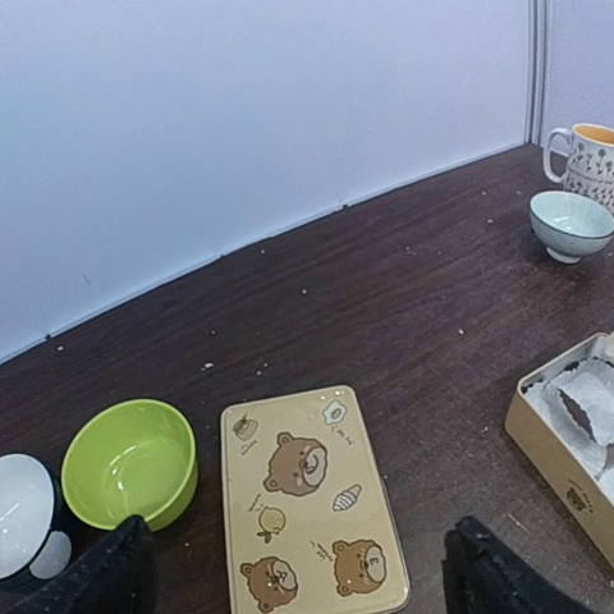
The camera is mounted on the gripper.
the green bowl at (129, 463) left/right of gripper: left
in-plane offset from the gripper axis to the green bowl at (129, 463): left by 14.4 centimetres, then down by 16.1 centimetres
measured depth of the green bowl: 33.3 centimetres
